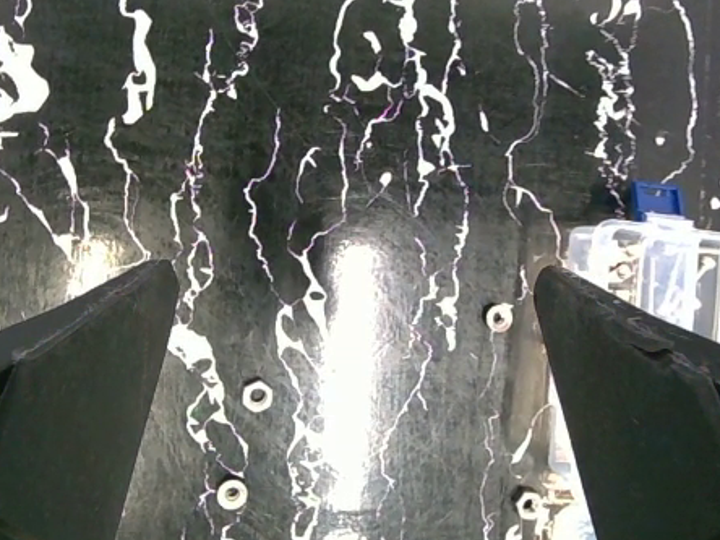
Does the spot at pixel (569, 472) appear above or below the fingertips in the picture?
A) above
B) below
B
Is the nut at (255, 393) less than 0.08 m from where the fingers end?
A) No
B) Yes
A
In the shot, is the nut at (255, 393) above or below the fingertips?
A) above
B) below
B
